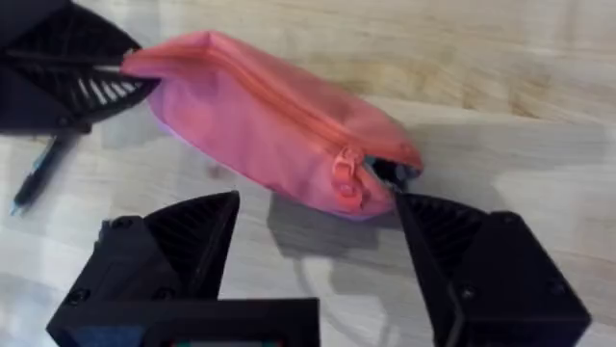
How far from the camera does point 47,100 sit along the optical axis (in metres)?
0.20

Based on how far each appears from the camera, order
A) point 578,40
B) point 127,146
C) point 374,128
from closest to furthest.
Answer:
point 374,128 < point 578,40 < point 127,146

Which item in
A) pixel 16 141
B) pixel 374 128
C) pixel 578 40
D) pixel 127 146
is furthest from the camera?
pixel 16 141

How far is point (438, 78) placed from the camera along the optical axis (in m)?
0.27

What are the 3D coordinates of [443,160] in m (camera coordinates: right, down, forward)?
(0.101, -0.006, 0.273)

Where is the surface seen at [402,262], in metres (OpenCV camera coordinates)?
(0.072, 0.074, 0.280)

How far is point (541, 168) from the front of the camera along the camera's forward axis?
0.26 m

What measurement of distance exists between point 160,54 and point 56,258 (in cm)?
25.9

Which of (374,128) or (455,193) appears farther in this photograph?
(455,193)

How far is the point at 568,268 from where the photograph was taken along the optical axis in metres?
0.26

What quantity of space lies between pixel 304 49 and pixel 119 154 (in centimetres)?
19.9

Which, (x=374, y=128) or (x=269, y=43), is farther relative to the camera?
(x=269, y=43)

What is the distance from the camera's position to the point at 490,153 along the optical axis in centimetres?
26.6

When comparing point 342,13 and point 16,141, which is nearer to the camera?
point 342,13

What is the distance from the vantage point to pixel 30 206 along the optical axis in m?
0.35

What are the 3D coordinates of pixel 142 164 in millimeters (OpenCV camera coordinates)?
(-158, -4, 328)

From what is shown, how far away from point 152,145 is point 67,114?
116 millimetres

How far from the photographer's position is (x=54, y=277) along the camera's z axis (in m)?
0.35

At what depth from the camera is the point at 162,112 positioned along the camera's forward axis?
0.889ft

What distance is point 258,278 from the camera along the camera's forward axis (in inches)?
12.02

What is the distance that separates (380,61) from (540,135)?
0.13m

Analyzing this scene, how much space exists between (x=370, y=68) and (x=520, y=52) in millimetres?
110

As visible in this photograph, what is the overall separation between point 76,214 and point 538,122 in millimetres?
413
